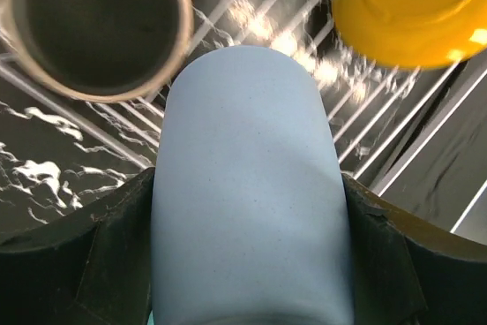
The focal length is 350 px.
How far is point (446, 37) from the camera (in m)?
0.254
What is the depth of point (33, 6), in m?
0.184
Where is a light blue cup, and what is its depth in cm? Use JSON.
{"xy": [250, 193], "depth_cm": 10.5}
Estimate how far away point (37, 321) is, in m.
0.061
